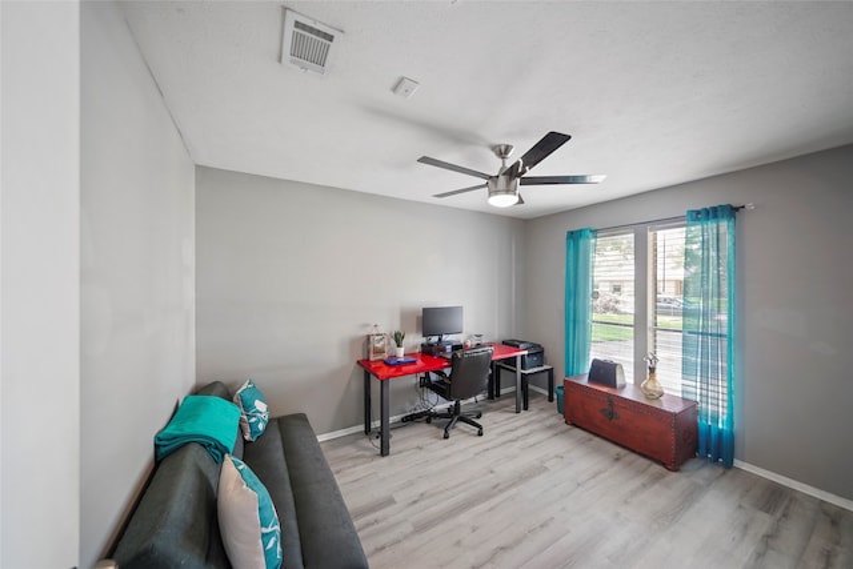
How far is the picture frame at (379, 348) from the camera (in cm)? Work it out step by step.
Edges: (377, 332), (377, 360)
Actual span ~ 28.6 cm
Apparent span = 360 - 332 = 28 px
Focal length ~ 310 px
Distance from the camera = focal length * actual span / apparent span = 310 * 28.6 / 28 = 316.6 cm
